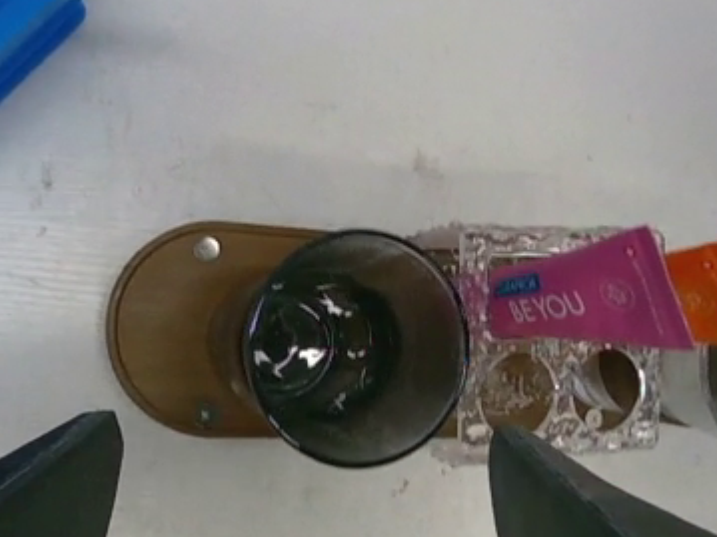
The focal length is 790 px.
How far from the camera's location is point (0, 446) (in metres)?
0.345

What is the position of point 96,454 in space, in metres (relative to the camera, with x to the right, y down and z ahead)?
(-0.046, 0.032, 0.133)

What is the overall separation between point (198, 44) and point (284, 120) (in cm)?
5.5

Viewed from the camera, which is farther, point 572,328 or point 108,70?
point 108,70

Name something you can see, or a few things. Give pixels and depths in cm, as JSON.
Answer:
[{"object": "tray", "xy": [162, 322], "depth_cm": 35.0}, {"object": "dark cup", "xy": [358, 348], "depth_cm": 32.7}]

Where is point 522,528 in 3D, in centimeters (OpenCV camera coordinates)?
(2.6, 4.1, 12.1)

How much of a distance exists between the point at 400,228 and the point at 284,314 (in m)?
0.125

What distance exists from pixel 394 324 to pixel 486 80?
0.637 feet

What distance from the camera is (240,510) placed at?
384 millimetres

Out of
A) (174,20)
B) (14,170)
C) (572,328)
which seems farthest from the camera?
(174,20)

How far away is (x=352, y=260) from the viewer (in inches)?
11.60

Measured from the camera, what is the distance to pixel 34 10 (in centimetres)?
28.6

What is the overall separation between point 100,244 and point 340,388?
0.446ft

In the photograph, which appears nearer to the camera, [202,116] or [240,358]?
[240,358]

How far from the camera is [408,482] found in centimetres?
41.9

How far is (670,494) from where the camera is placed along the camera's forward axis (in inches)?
19.10

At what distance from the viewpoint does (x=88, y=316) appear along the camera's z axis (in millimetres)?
364

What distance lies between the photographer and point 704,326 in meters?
0.300
